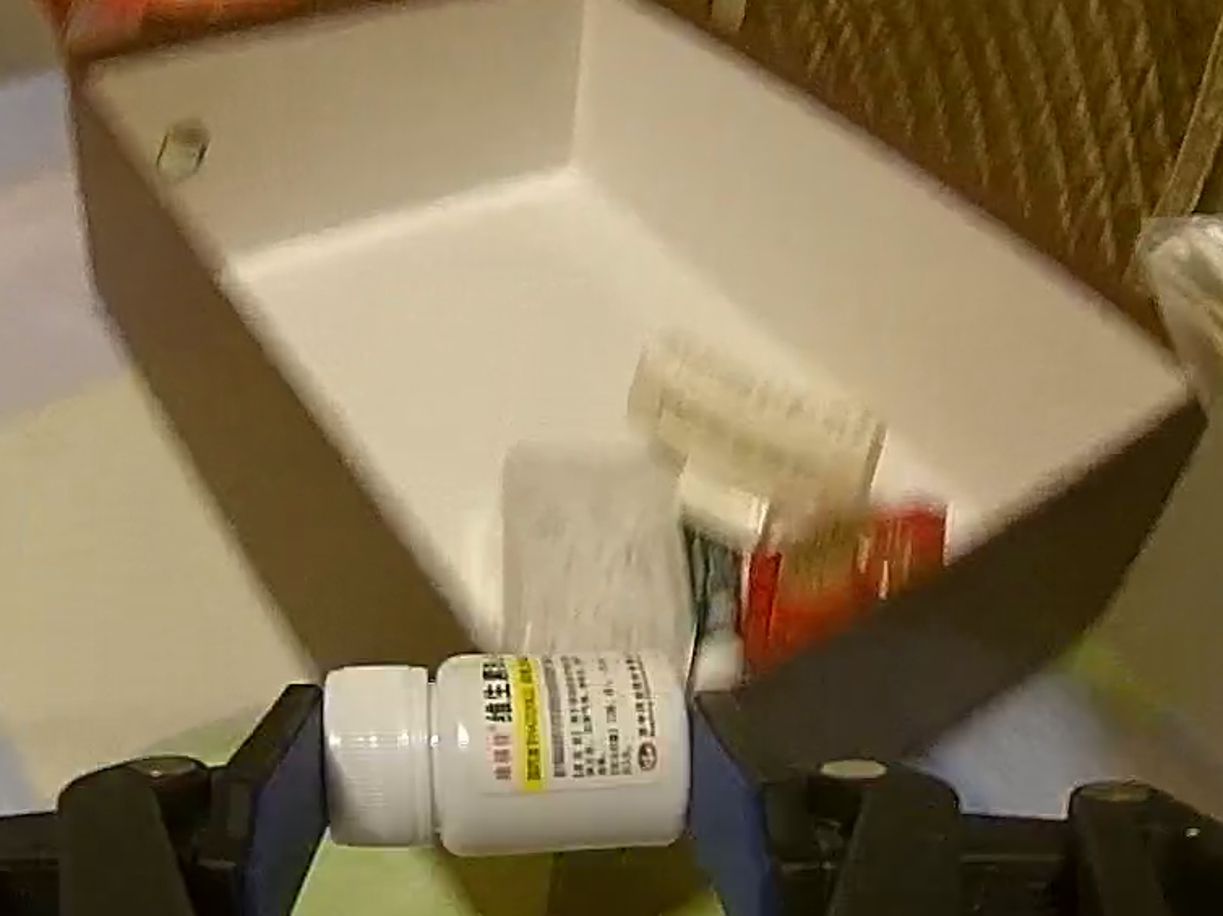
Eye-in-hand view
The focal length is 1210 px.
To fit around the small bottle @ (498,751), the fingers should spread 0.9 inches.
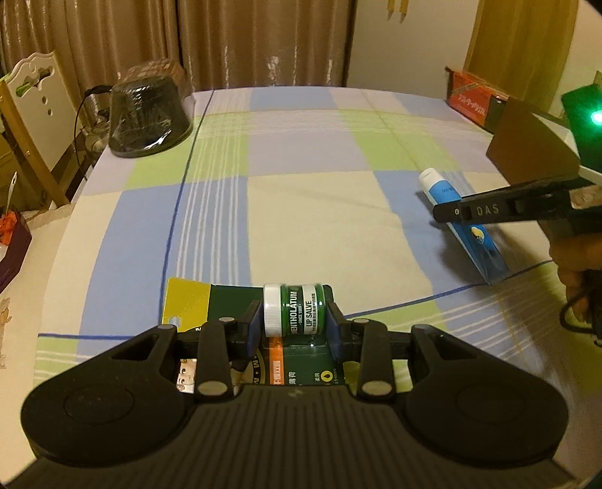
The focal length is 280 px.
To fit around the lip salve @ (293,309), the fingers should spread 1.2 inches.
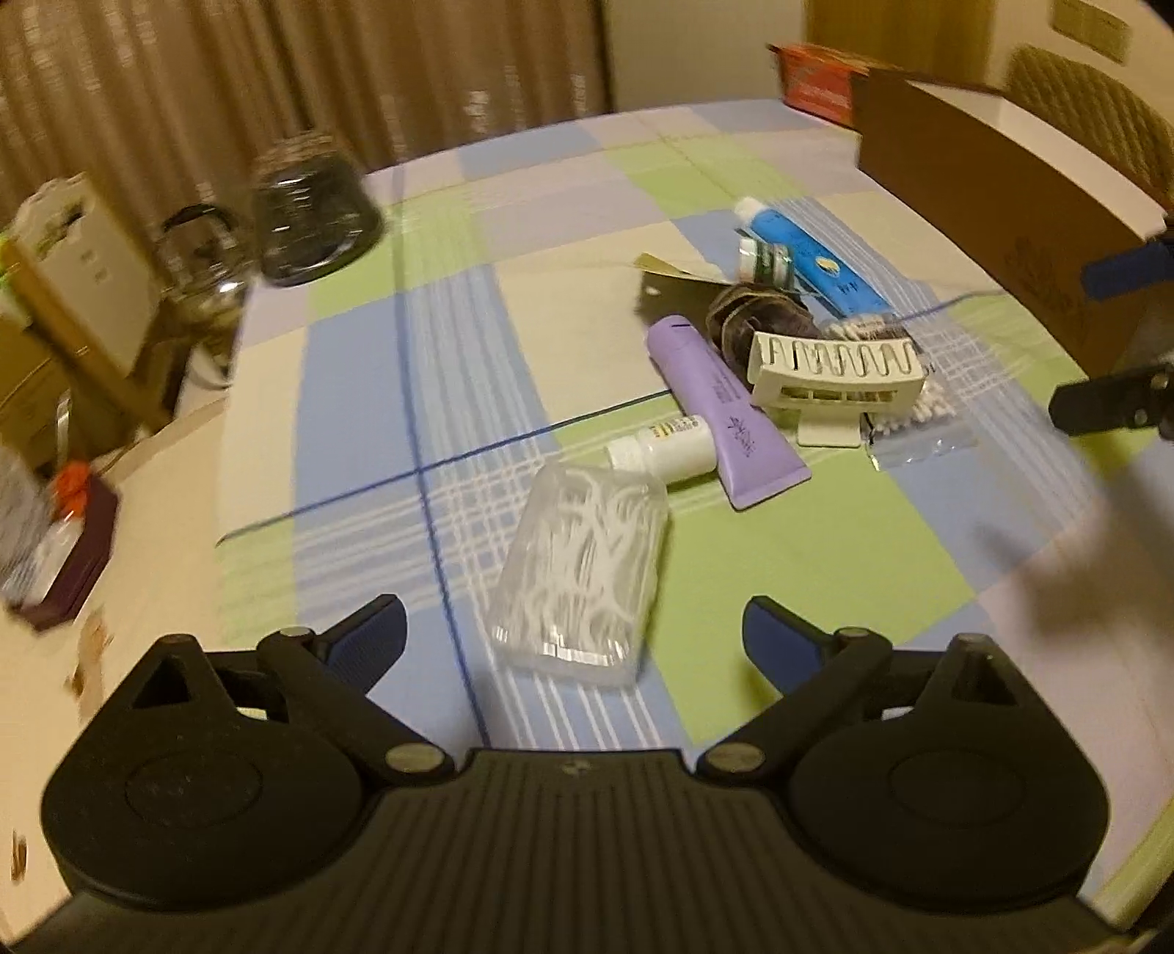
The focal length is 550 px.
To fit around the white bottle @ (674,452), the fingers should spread 1.0 inches.
